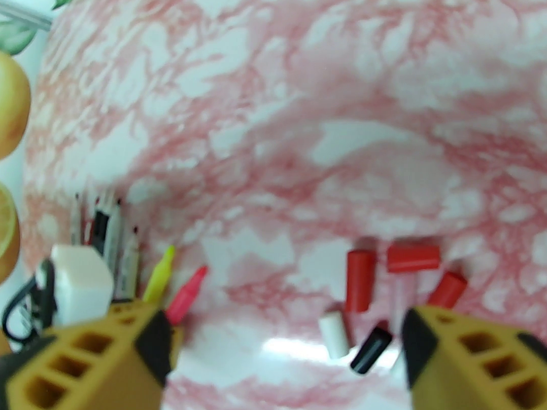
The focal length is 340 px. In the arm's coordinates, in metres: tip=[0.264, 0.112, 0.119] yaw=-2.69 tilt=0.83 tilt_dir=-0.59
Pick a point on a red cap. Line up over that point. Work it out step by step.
Red cap: at (360, 280)
Spot straight below the gripper: (386, 280)
Error right in the image ≈ -0.013 m
Error up in the image ≈ 0.002 m
Image right, in the arm's axes = (cos(yaw), sin(yaw)) = (cos(-2.69), sin(-2.69)) = (-0.900, -0.436)
Image up, in the arm's axes = (-sin(yaw), cos(yaw)) = (0.436, -0.900)
Move = error right × image right + error up × image up = -0.013 × (-0.900, -0.436) + 0.002 × (0.436, -0.900) = (0.013, 0.004) m
Target = tip + move = (0.264, 0.112) + (0.013, 0.004) = (0.277, 0.116) m
Distance to move = √(0.013² + 0.004²) = 0.014 m
Lined up already (within 0.02 m)? 0.014 < 0.02, so yes
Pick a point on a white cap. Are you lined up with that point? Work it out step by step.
White cap: at (334, 333)
Spot straight below the gripper: (386, 280)
Error right in the image ≈ -0.031 m
Error up in the image ≈ -0.034 m
Image right, in the arm's axes = (cos(yaw), sin(yaw)) = (cos(-2.69), sin(-2.69)) = (-0.900, -0.436)
Image up, in the arm's axes = (-sin(yaw), cos(yaw)) = (0.436, -0.900)
Move = error right × image right + error up × image up = -0.031 × (-0.900, -0.436) + (-0.034) × (0.436, -0.900) = (0.013, 0.044) m
Target = tip + move = (0.264, 0.112) + (0.013, 0.044) = (0.277, 0.156) m
Distance to move = √(0.013² + 0.044²) = 0.046 m
Lined up (within 0.02 m)? 0.046 ≥ 0.02, so no
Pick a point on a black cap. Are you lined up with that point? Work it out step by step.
Black cap: at (371, 350)
Spot straight below the gripper: (386, 280)
Error right in the image ≈ -0.006 m
Error up in the image ≈ -0.044 m
Image right, in the arm's axes = (cos(yaw), sin(yaw)) = (cos(-2.69), sin(-2.69)) = (-0.900, -0.436)
Image up, in the arm's axes = (-sin(yaw), cos(yaw)) = (0.436, -0.900)
Move = error right × image right + error up × image up = -0.006 × (-0.900, -0.436) + (-0.044) × (0.436, -0.900) = (-0.014, 0.042) m
Target = tip + move = (0.264, 0.112) + (-0.014, 0.042) = (0.250, 0.154) m
Distance to move = √((-0.014)² + 0.042²) = 0.044 m
Lined up (within 0.02 m)? 0.044 ≥ 0.02, so no
